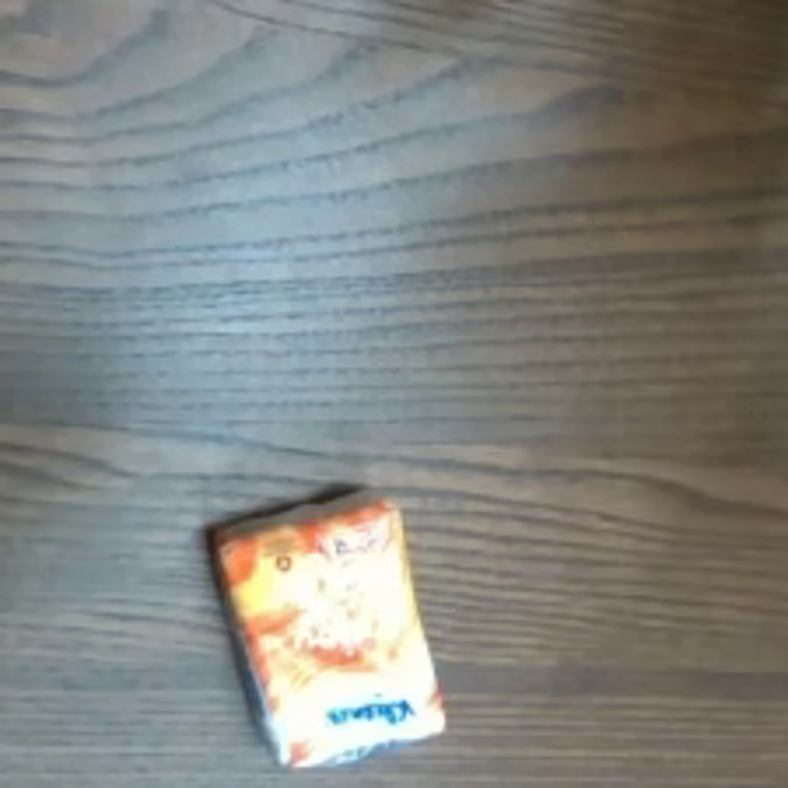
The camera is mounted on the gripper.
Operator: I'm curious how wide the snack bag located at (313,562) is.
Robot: 52 millimetres
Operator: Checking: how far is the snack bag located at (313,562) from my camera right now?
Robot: 325 millimetres
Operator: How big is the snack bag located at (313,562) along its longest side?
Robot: 77 millimetres
